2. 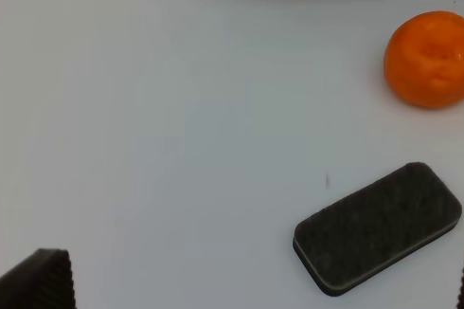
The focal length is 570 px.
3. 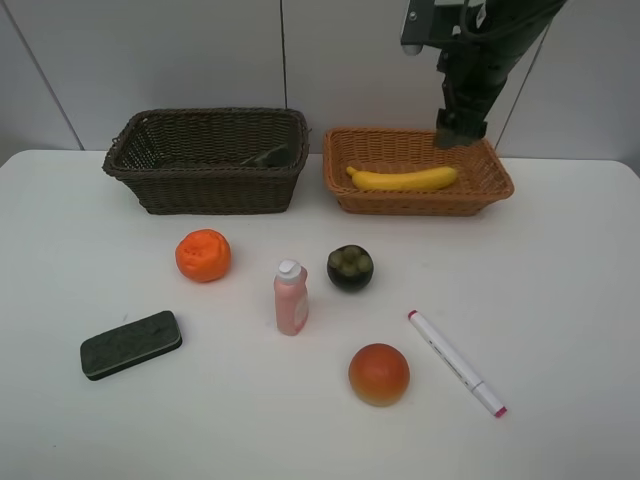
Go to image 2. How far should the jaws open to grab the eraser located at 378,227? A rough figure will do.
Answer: approx. 52 mm
